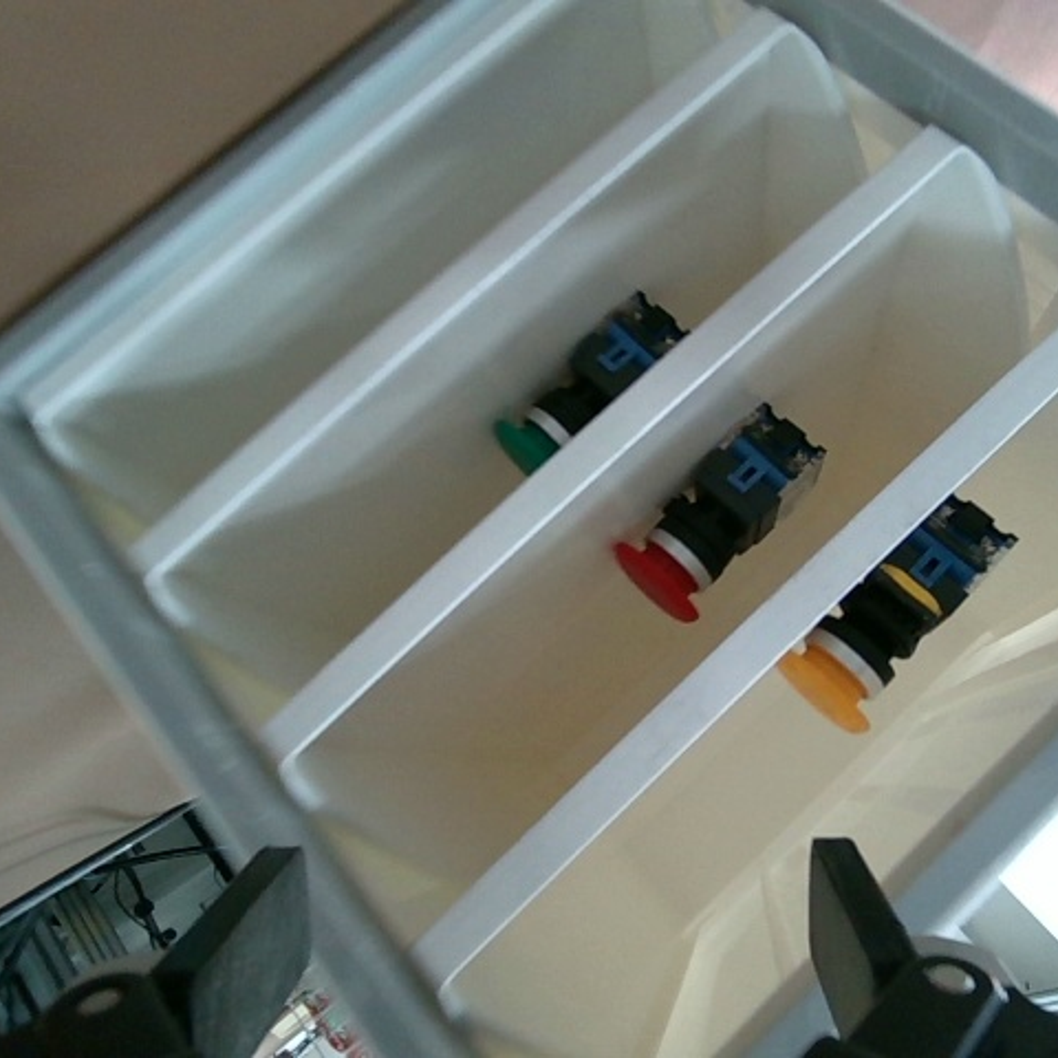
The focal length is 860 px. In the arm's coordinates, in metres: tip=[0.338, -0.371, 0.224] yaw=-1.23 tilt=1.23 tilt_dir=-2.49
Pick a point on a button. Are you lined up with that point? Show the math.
Button: at (876, 640)
Going straight down, the gripper lands at: (21, 171)
Gap right in the image ≈ 0.110 m
Gap up in the image ≈ -0.084 m
Image right, in the arm's axes = (cos(yaw), sin(yaw)) = (cos(-1.23), sin(-1.23)) = (0.334, -0.942)
Image up, in the arm's axes = (-sin(yaw), cos(yaw)) = (0.942, 0.334)
Move = gap right × image right + gap up × image up = 0.110 × (0.334, -0.942) + (-0.084) × (0.942, 0.334) = (-0.042, -0.132) m
Target = tip + move = (0.338, -0.371) + (-0.042, -0.132) = (0.296, -0.503) m
Distance to move = √((-0.042)² + (-0.132)²) = 0.139 m
Lined up (within 0.02 m)? 0.139 ≥ 0.02, so no
